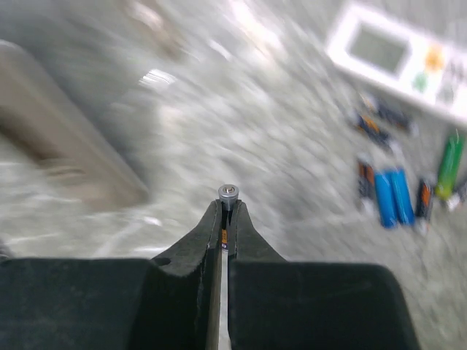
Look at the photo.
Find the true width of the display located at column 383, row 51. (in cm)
My estimate is 1.8 cm.

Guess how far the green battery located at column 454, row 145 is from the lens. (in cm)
The depth is 19.4 cm.

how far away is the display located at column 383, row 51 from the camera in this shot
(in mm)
The camera is 176 mm from the display located at column 383, row 51.

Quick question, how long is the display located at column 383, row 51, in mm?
Looks like 32 mm.

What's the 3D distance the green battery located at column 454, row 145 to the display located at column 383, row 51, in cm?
About 8.3 cm.

